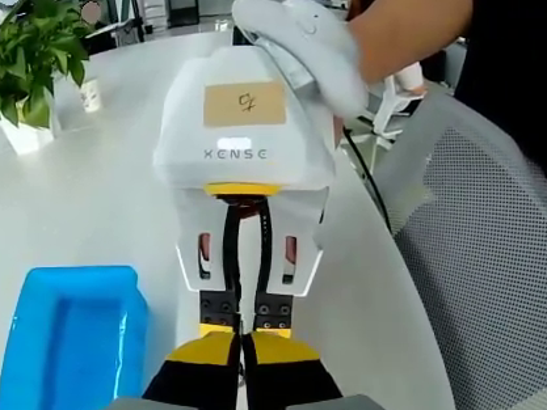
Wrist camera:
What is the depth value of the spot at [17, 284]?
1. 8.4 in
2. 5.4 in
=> 1.
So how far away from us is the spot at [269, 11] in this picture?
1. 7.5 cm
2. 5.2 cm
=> 1.
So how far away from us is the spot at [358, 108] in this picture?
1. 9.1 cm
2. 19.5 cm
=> 1.
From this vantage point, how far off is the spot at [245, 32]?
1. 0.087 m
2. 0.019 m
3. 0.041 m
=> 1.
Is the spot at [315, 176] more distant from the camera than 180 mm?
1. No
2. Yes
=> 1.
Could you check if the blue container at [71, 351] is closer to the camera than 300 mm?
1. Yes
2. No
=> 1.
